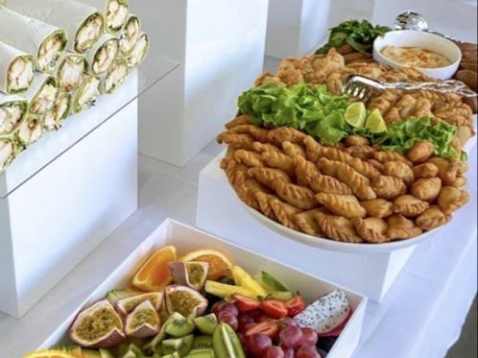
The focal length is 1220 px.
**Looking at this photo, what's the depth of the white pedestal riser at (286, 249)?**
Approximately 139.1 cm.

